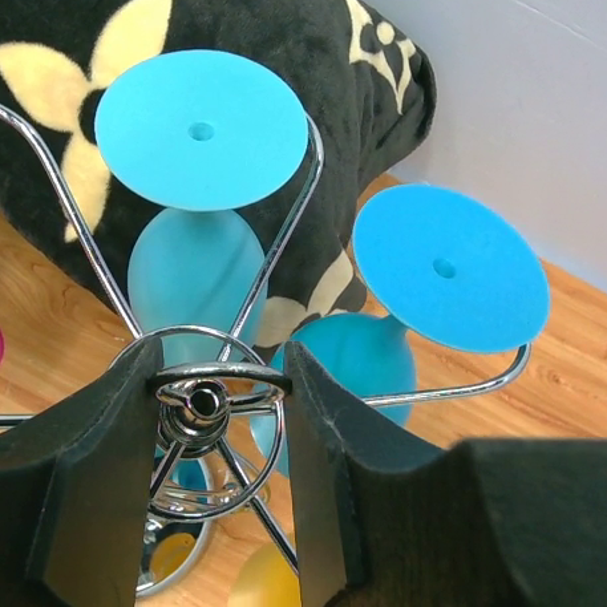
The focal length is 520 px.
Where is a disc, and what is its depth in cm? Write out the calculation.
Position in the image: (203, 132)
Opposite edges: (94, 130), (307, 130)
Size in pixels = 307 − 94 = 213 px
Actual size ≈ 7.6 cm
Depth = focal length × actual size ÷ size in pixels = 520 × 7.6 ÷ 213 = 18.6 cm
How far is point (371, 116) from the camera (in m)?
0.436
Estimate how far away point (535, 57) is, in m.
0.482
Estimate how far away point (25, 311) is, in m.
0.479
